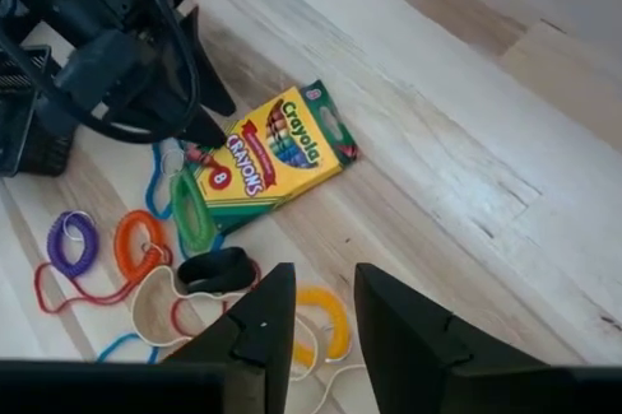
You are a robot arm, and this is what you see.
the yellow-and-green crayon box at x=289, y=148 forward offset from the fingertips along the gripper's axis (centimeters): 19
